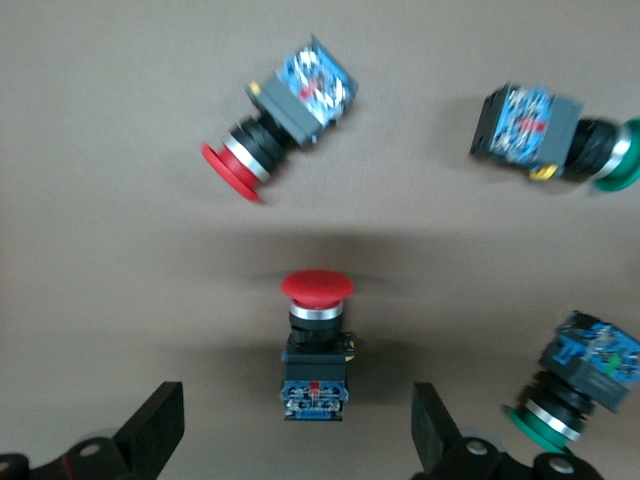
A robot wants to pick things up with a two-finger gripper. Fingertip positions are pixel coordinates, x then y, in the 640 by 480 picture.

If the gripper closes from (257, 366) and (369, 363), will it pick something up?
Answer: Yes

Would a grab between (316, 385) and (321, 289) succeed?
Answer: No

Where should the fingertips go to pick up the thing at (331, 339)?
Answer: [[267, 337], [369, 339]]

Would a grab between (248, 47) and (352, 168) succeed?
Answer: Yes

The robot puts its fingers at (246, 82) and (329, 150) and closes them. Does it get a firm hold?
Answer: Yes

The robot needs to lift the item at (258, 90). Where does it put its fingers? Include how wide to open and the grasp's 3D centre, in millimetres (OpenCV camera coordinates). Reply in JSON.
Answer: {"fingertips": [[240, 78], [322, 166]], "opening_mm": 62, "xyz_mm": [-21, -63, 203]}

